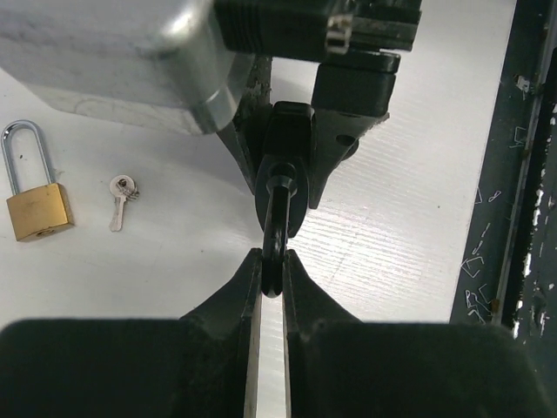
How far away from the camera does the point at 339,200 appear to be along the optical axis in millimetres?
223

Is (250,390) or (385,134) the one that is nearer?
(250,390)

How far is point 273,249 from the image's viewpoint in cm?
12.5

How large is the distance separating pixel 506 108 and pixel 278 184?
0.22 meters

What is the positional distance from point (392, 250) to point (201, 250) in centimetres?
12.3

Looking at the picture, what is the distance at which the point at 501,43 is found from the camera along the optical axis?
25.2 centimetres

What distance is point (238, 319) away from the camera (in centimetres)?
7.5

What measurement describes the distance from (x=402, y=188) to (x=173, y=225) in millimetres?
152

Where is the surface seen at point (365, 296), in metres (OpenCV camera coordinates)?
(0.054, 0.053, 0.216)

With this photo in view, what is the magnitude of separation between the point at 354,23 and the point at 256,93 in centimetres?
7.2

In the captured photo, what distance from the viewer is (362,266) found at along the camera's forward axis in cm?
21.9

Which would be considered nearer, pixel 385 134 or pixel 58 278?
pixel 58 278

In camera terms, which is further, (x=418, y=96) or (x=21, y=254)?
(x=418, y=96)

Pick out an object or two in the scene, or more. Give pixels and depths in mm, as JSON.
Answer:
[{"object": "small key", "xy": [118, 198], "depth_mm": 206}, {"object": "brass padlock", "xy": [37, 210], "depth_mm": 191}]

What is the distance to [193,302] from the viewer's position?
20.5cm

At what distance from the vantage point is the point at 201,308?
8.4cm

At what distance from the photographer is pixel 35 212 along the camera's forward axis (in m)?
0.19

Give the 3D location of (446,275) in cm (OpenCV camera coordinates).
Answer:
(11.0, 4.2, 22.4)
